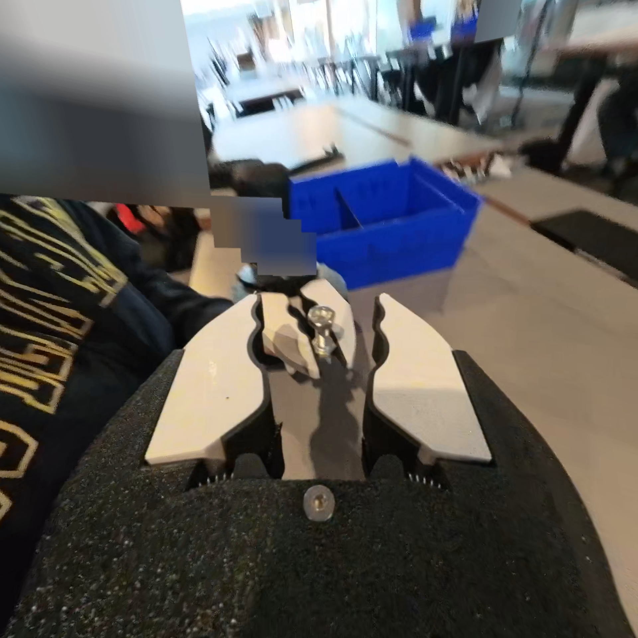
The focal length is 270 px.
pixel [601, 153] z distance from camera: 2.00 m
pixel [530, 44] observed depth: 3.51 m
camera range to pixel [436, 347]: 0.09 m
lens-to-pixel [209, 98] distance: 2.65 m
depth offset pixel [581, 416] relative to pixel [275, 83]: -2.39 m
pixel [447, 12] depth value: 3.35 m
